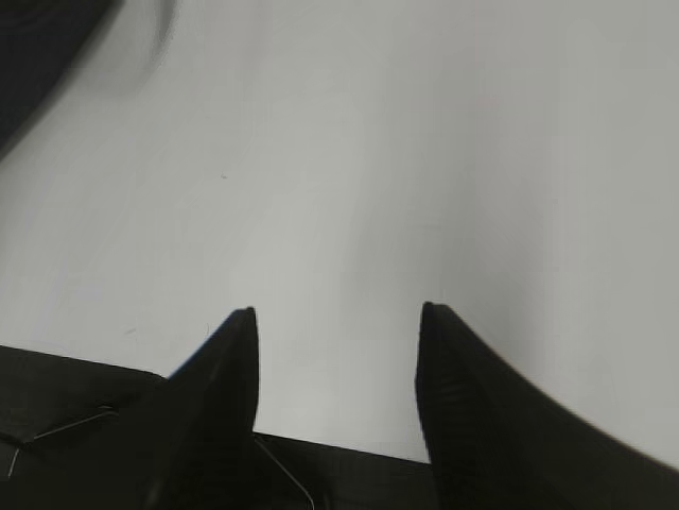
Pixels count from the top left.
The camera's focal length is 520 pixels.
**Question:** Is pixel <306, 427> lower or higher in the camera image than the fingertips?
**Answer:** lower

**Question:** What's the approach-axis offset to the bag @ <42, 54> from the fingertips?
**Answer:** 29.7 cm

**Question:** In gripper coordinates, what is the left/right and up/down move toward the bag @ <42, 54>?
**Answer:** left 20.2 cm, then up 3.6 cm

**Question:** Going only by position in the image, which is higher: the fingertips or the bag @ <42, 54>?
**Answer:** the bag @ <42, 54>

